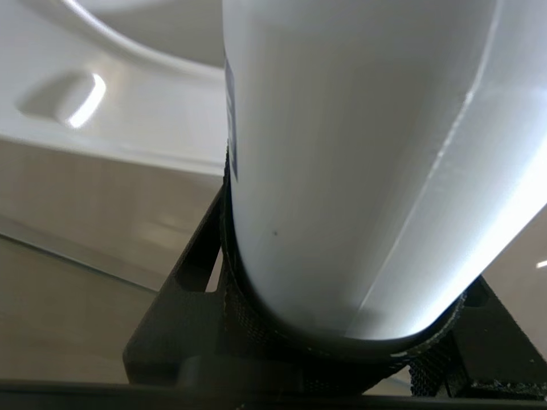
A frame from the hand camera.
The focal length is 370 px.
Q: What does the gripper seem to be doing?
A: Gripping a white cylindrical container
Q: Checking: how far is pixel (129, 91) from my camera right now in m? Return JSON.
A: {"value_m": 0.241}
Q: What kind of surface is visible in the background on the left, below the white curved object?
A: A shiny beige or tan surface
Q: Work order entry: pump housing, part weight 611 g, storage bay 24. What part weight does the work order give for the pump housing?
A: The work order gives a part weight of 611 g.
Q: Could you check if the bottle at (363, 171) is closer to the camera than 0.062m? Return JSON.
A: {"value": true}
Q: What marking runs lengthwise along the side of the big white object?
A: A thin seam line
